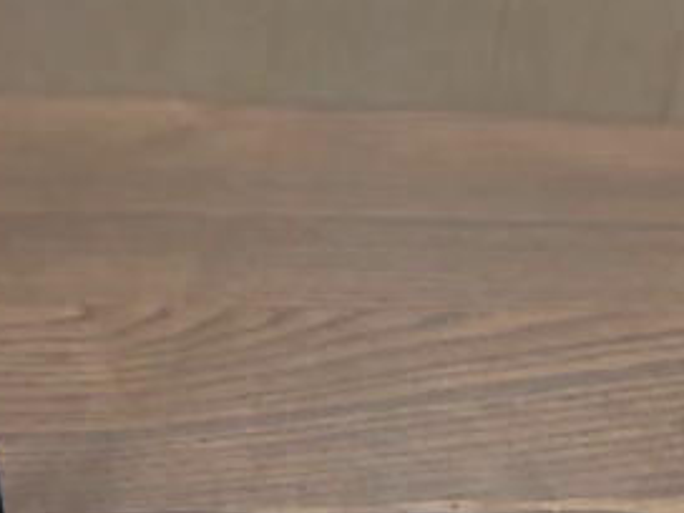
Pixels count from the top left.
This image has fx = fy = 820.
far object the surface at <172, 177> vs the surface at <672, 494>:
The surface at <172, 177>.
depth at the surface at <64, 79>:
0.604 m.
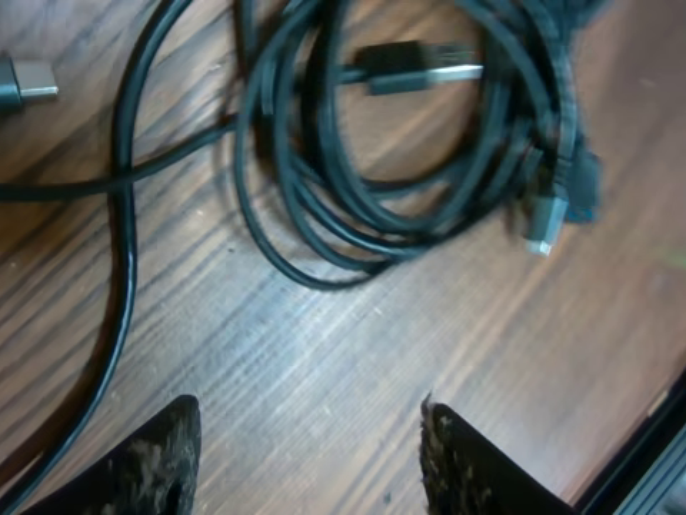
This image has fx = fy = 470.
far object the surface at <109, 138> vs the surface at <250, 374>:
The surface at <250, 374>.
depth at the surface at <359, 421>:
0.187 m.
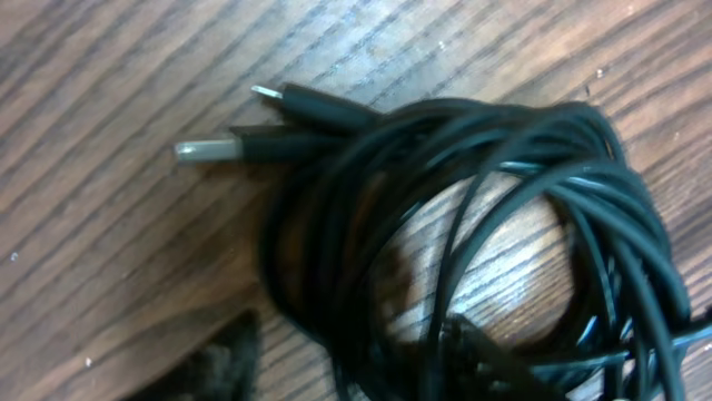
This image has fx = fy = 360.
depth at the surface at <29, 204>:
0.098 m.
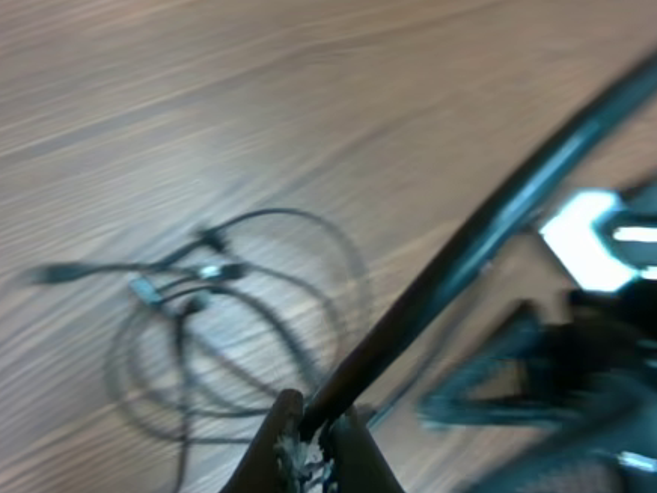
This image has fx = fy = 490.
depth at the surface at <27, 150>:
0.387 m.
